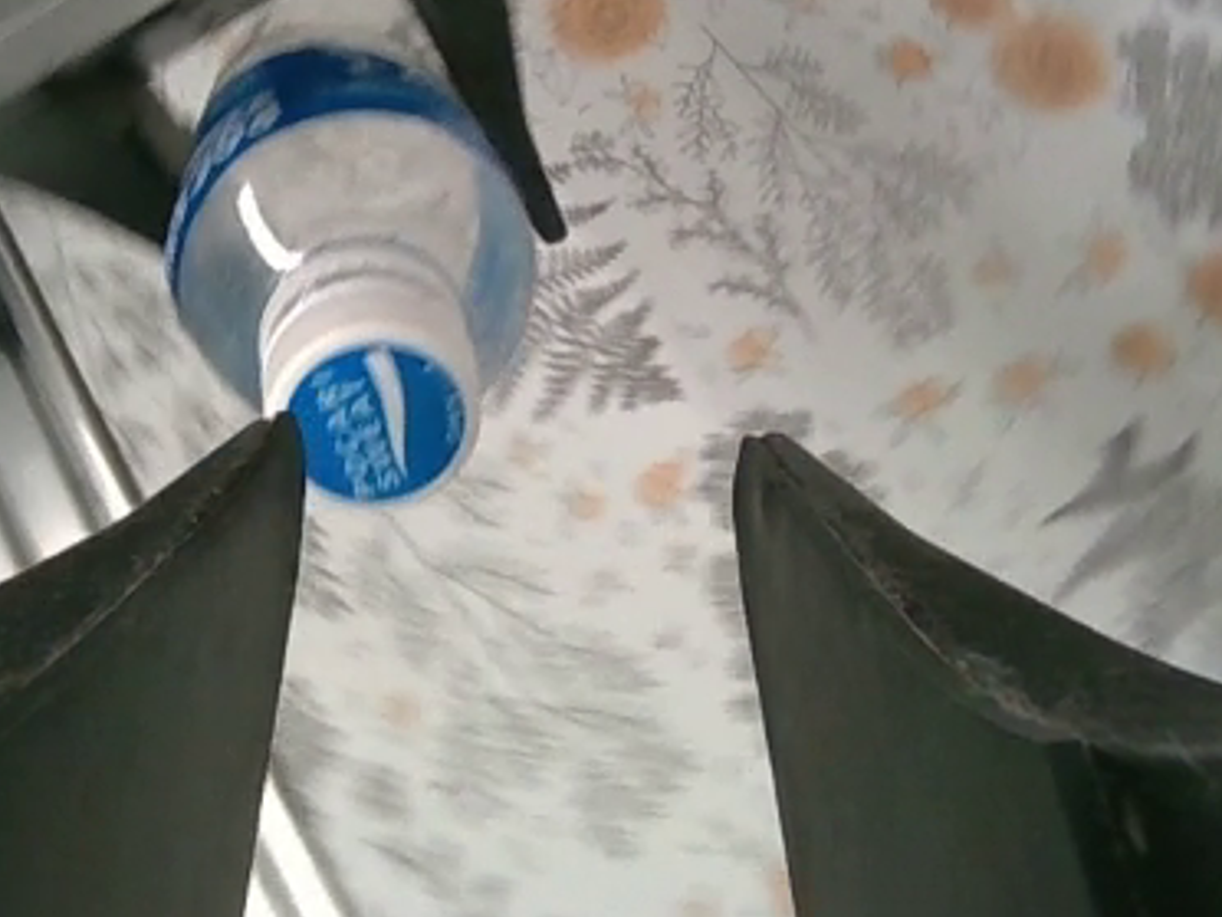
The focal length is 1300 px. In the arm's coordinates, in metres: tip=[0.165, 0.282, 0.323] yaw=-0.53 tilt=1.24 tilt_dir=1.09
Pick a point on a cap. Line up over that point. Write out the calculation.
Cap: pixel (379, 415)
Spot straight below the gripper: (667, 671)
Offset right in the picture ~ -0.021 m
Offset up in the picture ~ 0.011 m
Picture right, in the arm's axes = (cos(yaw), sin(yaw)) = (cos(-0.53), sin(-0.53)) = (0.863, -0.506)
Picture up, in the arm's axes = (-sin(yaw), cos(yaw)) = (0.506, 0.863)
Move = offset right * picture right + offset up * picture up = -0.021 * (0.863, -0.506) + 0.011 * (0.506, 0.863) = (-0.013, 0.020) m
Goal = tip + move = (0.165, 0.282) + (-0.013, 0.020) = (0.152, 0.302) m
Length of the move = sqrt((-0.013)**2 + 0.020**2) = 0.024 m
Lined up before moving (within 0.02 m)? 0.024 >= 0.02, so no
